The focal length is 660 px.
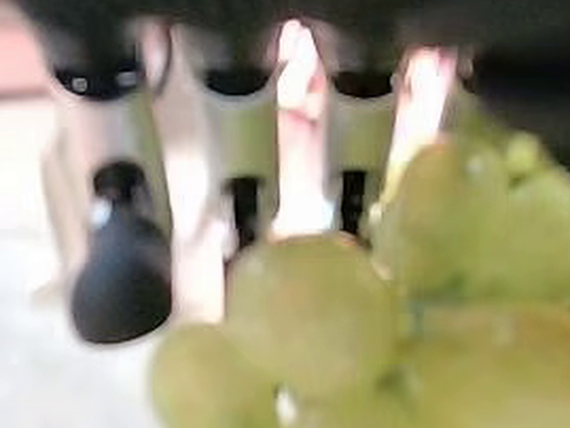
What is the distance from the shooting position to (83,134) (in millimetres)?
107

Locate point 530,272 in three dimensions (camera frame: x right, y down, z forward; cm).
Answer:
(3.6, 0.8, 9.7)

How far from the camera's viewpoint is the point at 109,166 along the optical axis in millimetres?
111

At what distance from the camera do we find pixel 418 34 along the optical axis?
0.074 meters

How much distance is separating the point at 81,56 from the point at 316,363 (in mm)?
50

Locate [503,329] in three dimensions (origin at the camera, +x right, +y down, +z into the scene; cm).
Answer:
(2.5, 1.3, 7.6)

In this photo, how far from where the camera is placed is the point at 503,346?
75 millimetres

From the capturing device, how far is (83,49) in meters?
0.093

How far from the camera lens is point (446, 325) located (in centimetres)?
8.0

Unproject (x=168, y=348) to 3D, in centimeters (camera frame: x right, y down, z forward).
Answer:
(-1.7, 2.0, 9.7)

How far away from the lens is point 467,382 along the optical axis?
2.94 inches

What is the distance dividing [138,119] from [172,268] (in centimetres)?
2.3

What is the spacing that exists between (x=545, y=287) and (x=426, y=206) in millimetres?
23

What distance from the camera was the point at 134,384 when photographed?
34.0cm

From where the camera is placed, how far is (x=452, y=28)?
6.7 cm

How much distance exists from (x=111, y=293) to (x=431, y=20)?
6.1cm
